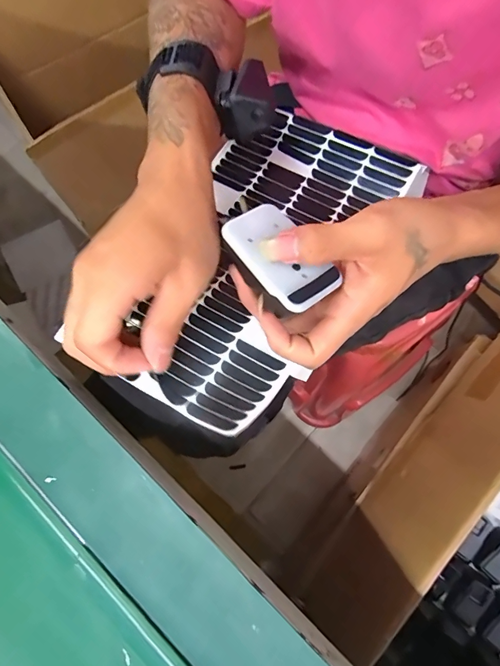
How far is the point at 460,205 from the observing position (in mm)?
250

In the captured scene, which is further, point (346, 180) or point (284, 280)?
point (346, 180)

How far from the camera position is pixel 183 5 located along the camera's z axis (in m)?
0.297

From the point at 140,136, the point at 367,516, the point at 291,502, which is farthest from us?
the point at 291,502

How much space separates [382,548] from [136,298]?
54.6 cm

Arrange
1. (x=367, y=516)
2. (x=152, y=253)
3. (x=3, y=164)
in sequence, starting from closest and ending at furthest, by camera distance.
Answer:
(x=152, y=253), (x=367, y=516), (x=3, y=164)

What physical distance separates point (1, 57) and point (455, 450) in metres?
0.978

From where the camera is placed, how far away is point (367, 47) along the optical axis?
276 millimetres

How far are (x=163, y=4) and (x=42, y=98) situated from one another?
2.064ft

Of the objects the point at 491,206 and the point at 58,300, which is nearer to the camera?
the point at 491,206

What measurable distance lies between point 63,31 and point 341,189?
72.0 centimetres

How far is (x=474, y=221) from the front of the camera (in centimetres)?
24.7

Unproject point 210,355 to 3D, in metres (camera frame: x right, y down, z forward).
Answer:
(-0.026, 0.015, 0.268)

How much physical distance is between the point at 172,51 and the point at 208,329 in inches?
7.72

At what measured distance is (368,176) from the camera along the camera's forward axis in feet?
1.119

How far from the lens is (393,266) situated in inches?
9.12

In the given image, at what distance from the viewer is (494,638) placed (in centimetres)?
52.1

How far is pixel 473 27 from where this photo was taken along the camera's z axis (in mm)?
235

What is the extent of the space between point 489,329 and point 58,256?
3.221ft

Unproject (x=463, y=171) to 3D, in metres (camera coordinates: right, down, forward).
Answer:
(0.178, -0.135, 0.337)

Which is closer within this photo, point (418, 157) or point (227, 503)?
point (418, 157)

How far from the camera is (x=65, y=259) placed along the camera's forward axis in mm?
1011

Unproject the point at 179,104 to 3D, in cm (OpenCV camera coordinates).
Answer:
(-4.5, -14.7, 26.2)
